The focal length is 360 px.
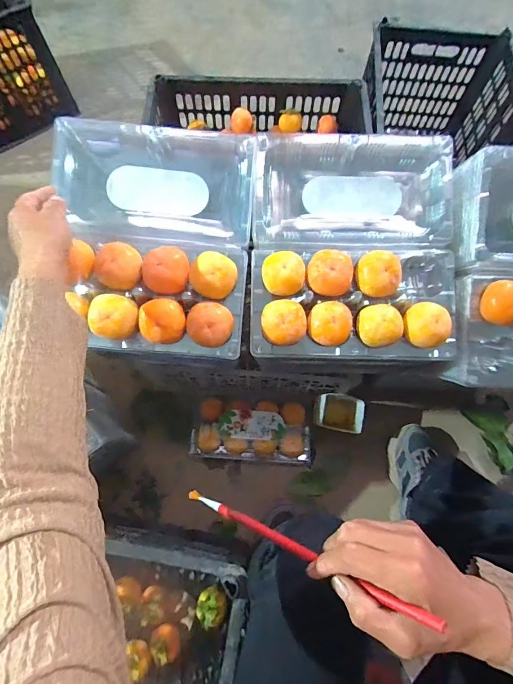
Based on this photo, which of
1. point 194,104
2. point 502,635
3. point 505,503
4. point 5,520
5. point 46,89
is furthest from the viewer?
point 46,89

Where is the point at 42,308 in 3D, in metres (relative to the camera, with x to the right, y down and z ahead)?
(-0.195, -0.030, 0.328)

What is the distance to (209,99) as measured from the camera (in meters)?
0.867

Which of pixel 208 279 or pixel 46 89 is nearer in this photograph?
pixel 208 279

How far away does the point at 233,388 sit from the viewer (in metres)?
0.792

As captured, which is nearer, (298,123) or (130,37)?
(298,123)

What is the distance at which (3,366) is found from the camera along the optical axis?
29.0 cm

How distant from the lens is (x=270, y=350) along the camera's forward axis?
458mm

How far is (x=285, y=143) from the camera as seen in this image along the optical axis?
47.9cm

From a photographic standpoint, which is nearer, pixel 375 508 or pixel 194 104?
pixel 375 508

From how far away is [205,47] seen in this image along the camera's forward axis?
147.0 cm

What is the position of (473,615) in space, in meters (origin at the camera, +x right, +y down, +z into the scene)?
(0.152, 0.191, 0.251)

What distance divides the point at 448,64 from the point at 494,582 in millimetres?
1171

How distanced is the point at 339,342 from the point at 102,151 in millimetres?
409

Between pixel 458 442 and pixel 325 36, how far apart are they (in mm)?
1456

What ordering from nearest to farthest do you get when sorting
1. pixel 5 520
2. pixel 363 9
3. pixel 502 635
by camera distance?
pixel 5 520 < pixel 502 635 < pixel 363 9

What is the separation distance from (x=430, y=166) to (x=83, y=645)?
1.953 feet

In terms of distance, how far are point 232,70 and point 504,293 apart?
1460 millimetres

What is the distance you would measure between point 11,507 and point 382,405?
0.754 m

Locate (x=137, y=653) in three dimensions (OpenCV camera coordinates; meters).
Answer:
(-0.204, 0.536, 0.619)

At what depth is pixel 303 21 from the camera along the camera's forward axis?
1.369 metres

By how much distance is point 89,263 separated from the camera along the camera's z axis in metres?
0.458

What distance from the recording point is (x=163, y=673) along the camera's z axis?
2.126 feet
